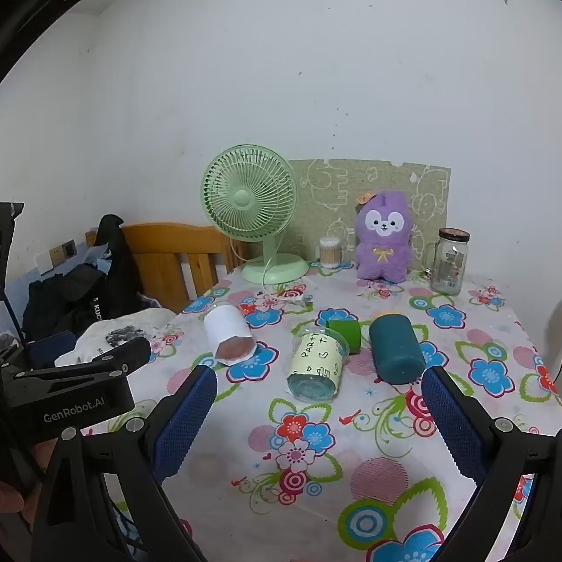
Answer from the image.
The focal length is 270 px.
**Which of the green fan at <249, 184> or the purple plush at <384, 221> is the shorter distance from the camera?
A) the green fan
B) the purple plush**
A

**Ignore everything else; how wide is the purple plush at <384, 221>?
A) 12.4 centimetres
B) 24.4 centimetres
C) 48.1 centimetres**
A

